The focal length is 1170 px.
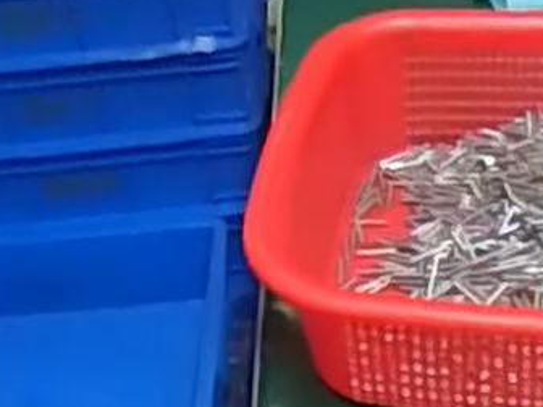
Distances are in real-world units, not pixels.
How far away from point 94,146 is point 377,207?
72.4 cm

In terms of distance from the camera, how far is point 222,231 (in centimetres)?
126.8

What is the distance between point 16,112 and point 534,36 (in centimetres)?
76.0

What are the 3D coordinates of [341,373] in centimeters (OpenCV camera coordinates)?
(2.7, 6.5, 45.0)

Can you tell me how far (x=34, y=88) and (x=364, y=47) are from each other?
68.9 cm

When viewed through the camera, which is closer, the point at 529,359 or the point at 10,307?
the point at 529,359

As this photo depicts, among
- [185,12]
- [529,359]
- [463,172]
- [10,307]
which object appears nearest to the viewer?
[529,359]

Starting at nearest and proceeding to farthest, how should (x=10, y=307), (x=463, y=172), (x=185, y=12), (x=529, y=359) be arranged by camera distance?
(x=529, y=359) → (x=463, y=172) → (x=185, y=12) → (x=10, y=307)

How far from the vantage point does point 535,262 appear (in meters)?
0.465

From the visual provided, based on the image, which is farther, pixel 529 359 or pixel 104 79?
pixel 104 79

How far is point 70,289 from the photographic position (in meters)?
1.295

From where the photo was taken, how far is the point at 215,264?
50.64 inches

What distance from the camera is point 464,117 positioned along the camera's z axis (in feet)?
1.850

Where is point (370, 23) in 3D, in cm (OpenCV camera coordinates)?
(4.6, -8.4, 54.1)

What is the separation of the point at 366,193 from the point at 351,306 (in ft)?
0.530

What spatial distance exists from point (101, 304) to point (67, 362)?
72 mm

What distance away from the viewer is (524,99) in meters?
0.555

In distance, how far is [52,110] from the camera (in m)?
1.198

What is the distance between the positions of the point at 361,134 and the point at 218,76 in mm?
620

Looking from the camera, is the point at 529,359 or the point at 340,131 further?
the point at 340,131

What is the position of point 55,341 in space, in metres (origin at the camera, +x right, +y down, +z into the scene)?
(-0.224, 0.144, 1.279)

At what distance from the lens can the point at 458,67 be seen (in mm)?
552

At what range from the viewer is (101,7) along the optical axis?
44.48 inches
